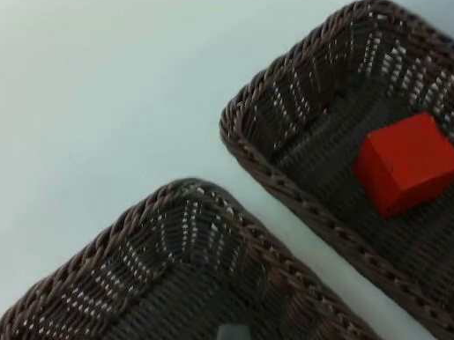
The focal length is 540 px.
Operator: Tell me if the red cube @ (409, 162) is wider than 3 centimeters. Reply YES or NO.
Robot: YES
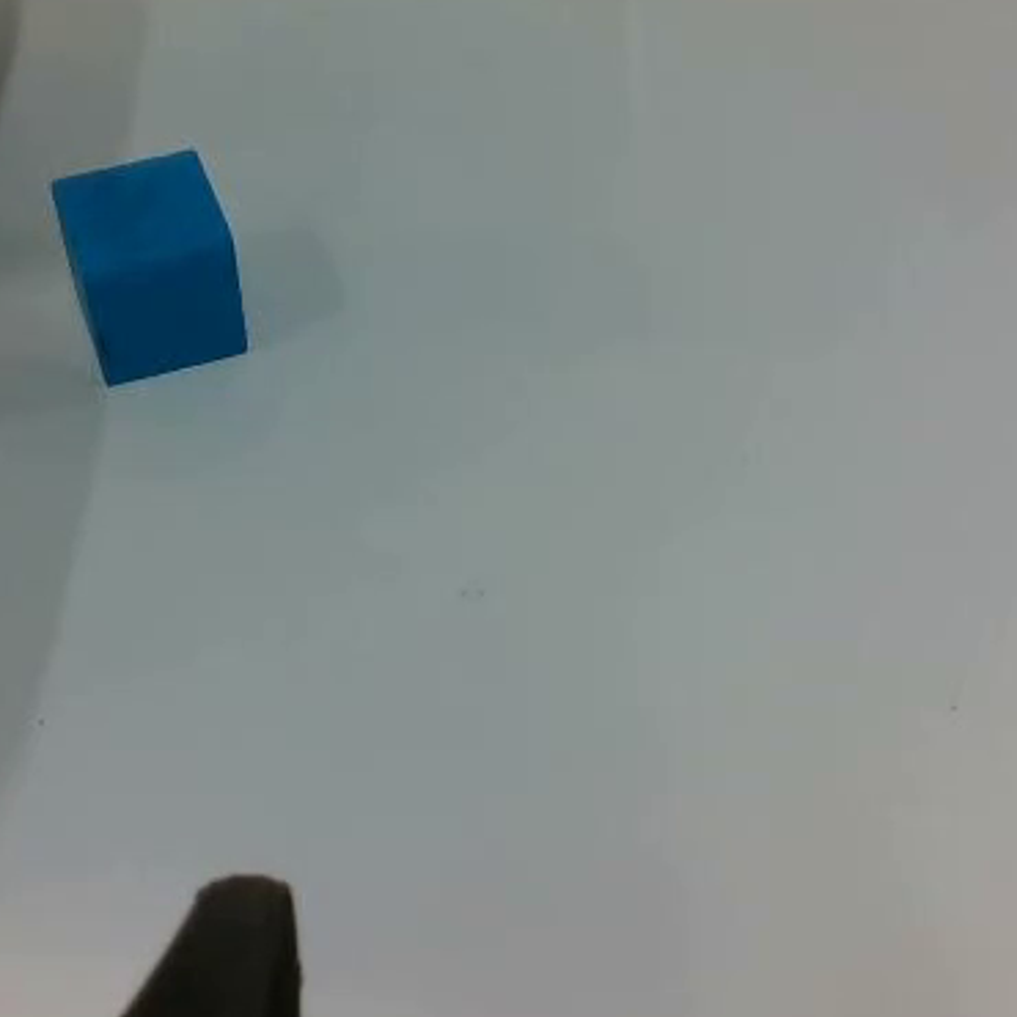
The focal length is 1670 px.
Operator: Tell me if the blue cube @ (149, 265) is wider than 8 centimeters. Reply YES or NO.
Robot: NO
